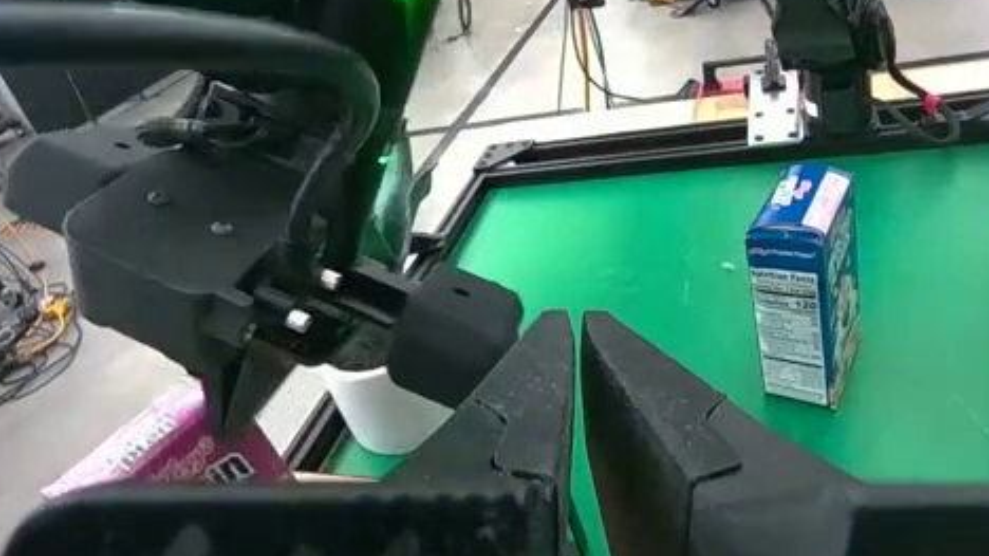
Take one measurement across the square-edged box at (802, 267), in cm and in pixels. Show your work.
Physical size ≈ 13.9 cm
Opposite edges: (797, 166), (810, 402)
Size in the image = sqrt((810 - 797)^2 + (402 - 166)^2) = 236 px
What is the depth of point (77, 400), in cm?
212.6
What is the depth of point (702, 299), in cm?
51.4
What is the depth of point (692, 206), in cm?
62.7
